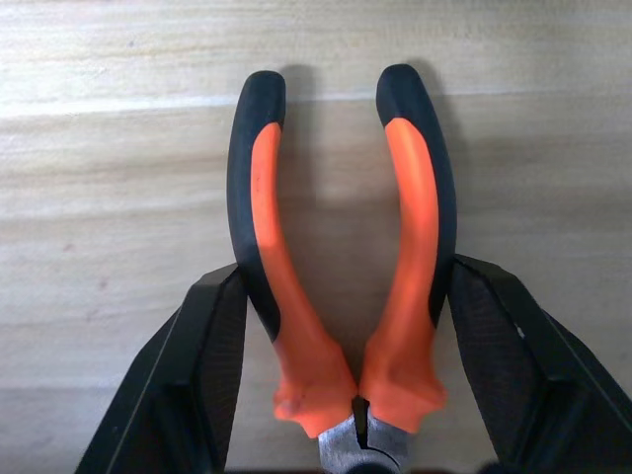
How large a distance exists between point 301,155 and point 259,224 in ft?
0.096

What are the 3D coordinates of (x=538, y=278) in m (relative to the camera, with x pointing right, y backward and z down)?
(0.065, -0.111, 0.012)

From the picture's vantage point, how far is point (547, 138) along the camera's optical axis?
0.377ft

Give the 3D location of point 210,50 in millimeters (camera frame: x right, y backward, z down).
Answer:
(-30, -118, -57)

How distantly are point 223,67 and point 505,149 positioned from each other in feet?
0.288

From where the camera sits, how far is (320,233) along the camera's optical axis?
0.360ft

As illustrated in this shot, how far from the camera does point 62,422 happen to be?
0.361 feet

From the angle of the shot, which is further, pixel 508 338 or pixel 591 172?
pixel 591 172

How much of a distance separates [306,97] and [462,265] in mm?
65

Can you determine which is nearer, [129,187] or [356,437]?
[356,437]

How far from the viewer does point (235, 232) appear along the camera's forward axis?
97mm

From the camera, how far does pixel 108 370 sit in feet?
0.363

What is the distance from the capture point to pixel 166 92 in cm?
11.7

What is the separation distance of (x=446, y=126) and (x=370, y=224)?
0.038m

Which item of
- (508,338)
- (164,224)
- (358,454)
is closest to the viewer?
(508,338)

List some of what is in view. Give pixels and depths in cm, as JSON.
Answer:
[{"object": "pliers", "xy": [416, 247], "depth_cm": 9.5}]

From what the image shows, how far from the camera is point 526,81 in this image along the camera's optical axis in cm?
11.5

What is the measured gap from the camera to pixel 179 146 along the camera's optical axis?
115 mm
